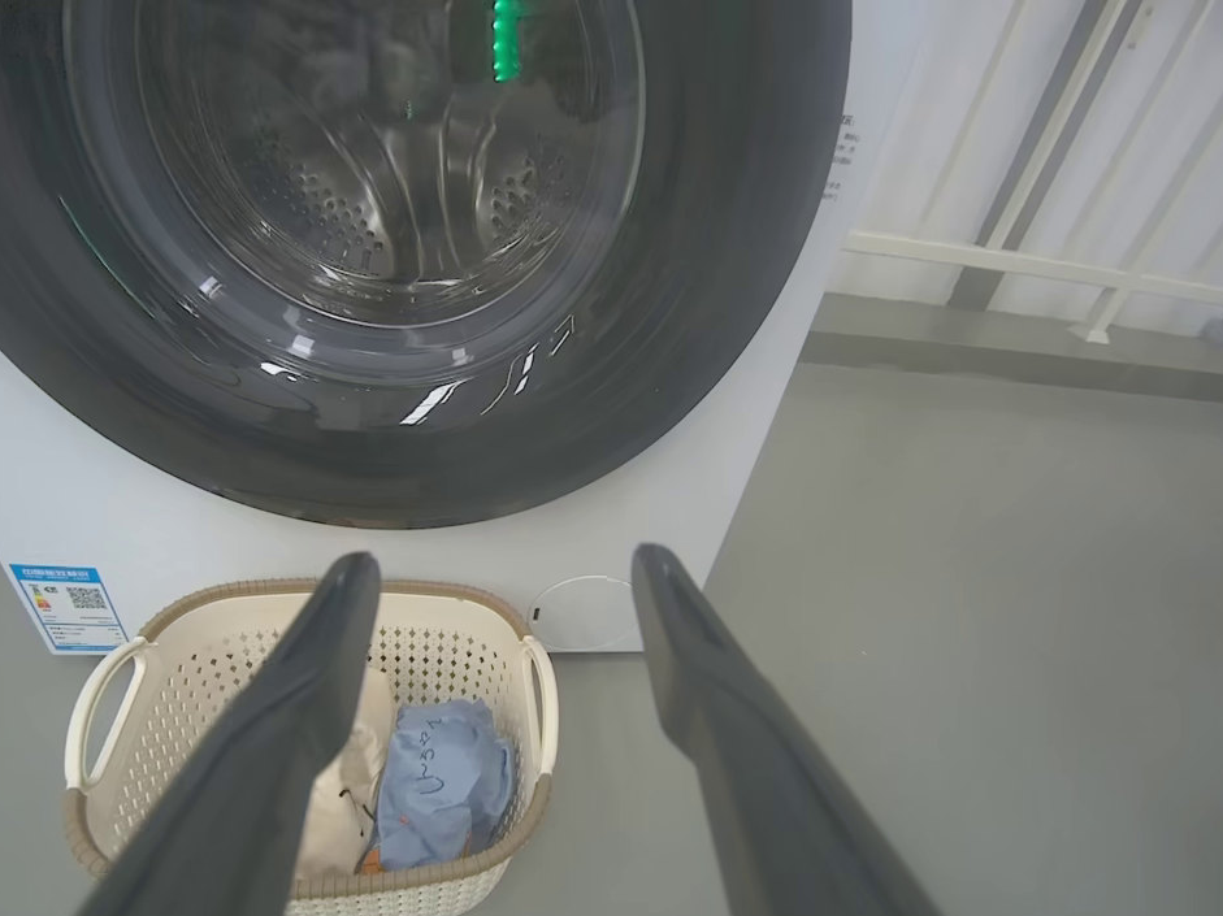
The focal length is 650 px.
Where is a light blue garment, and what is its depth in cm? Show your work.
Position in the image: (446, 784)
Endpoints: (381, 784), (512, 784)
Span in the image = 512 - 381 = 131 px
Real span ~ 8.8 cm
Distance from the camera = focal length * real span / span in the image = 650 * 8.8 / 131 = 43.7 cm
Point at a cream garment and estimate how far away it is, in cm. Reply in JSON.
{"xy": [347, 784], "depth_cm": 43.3}
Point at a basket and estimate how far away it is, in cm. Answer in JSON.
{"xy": [456, 651], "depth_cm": 53.1}
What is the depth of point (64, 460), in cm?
43.1
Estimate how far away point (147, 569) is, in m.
0.49
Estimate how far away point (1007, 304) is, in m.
1.42
